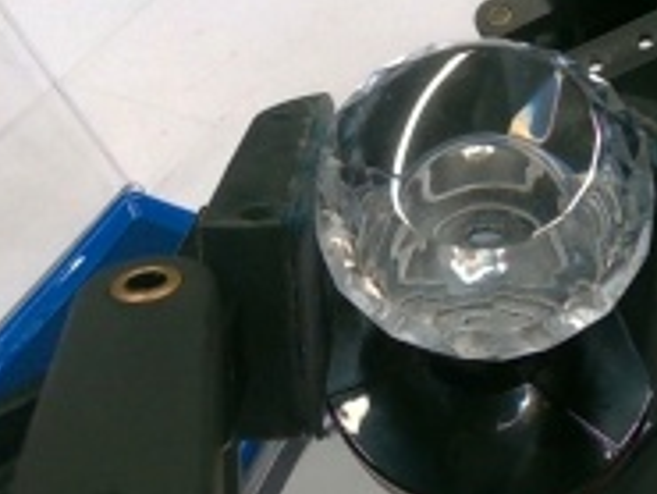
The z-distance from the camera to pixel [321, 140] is 10.0 centimetres.
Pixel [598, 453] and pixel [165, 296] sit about 5.9 centimetres from each other.
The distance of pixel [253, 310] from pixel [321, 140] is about 2.7 centimetres.
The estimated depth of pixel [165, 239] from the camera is 24.9 centimetres.
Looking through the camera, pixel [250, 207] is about 8.4 centimetres away.
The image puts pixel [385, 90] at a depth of 9.9 centimetres.
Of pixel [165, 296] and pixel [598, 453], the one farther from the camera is pixel [598, 453].
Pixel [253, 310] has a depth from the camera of 8.4 centimetres.
